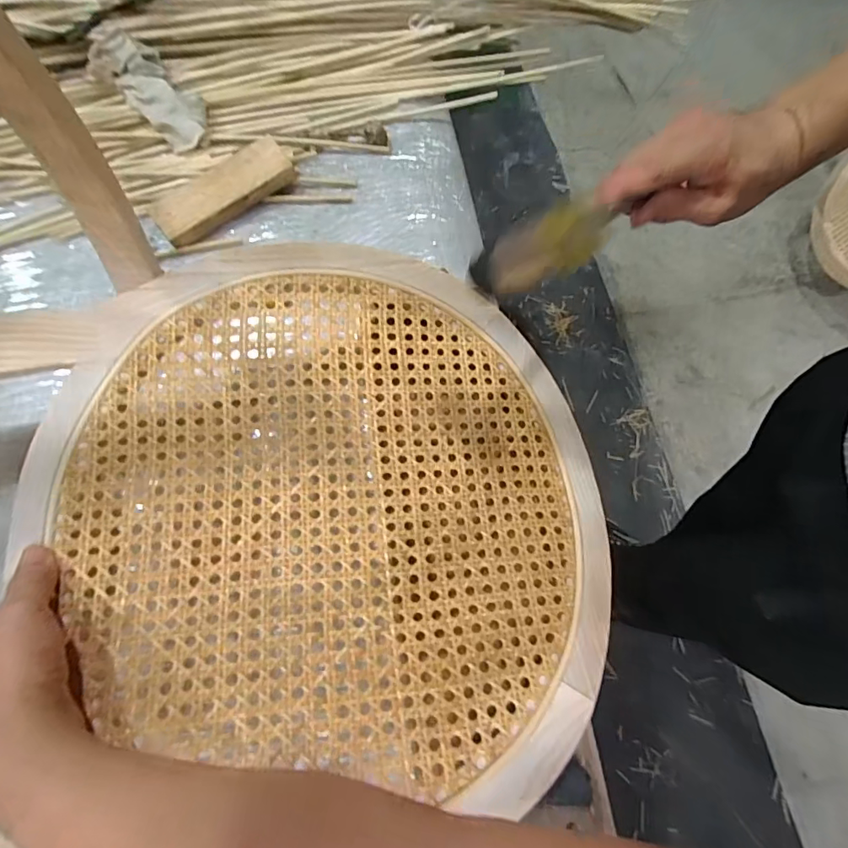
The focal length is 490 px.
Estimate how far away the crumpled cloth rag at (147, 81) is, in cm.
59.1
